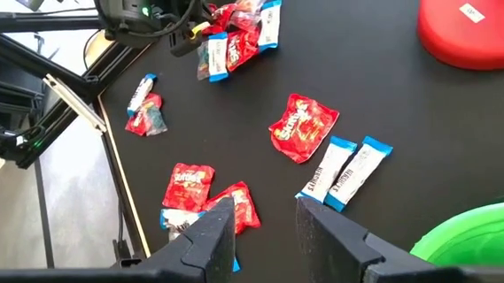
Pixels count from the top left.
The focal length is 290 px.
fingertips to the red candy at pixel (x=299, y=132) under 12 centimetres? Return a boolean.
False
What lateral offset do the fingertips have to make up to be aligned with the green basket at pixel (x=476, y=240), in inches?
6.3 to the right
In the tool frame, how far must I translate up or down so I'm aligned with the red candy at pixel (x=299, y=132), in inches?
1.8 down
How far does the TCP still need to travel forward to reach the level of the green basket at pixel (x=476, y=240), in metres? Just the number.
0.079
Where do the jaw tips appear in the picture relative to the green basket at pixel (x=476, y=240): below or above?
Above
